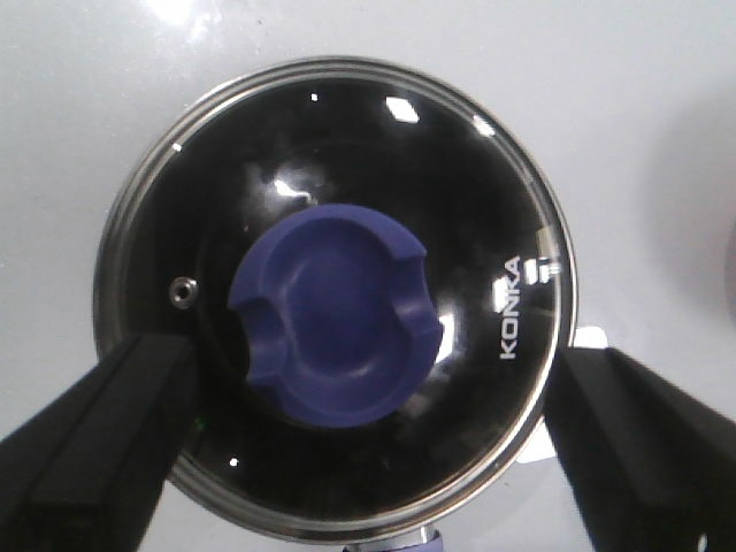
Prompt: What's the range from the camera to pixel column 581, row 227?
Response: 298 millimetres.

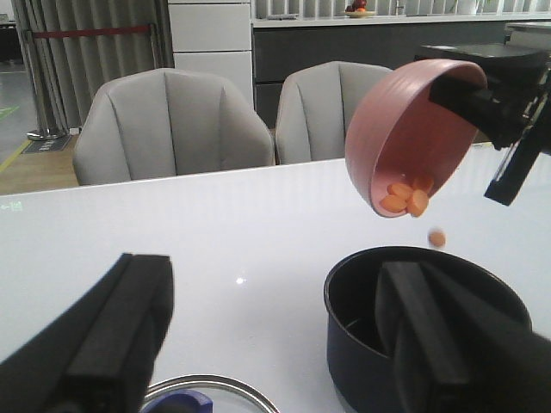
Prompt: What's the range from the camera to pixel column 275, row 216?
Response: 714 millimetres.

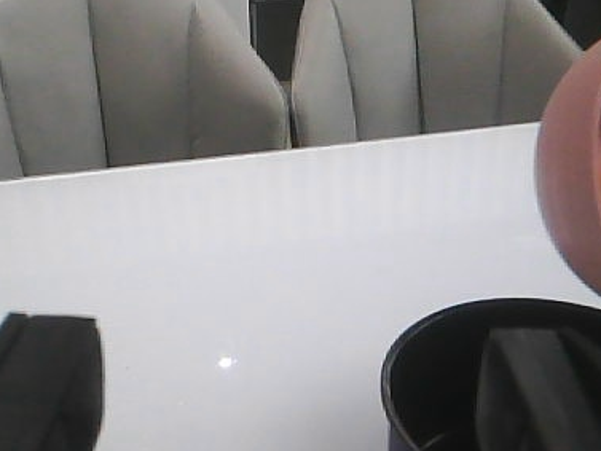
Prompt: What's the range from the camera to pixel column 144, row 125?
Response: 1151 millimetres.

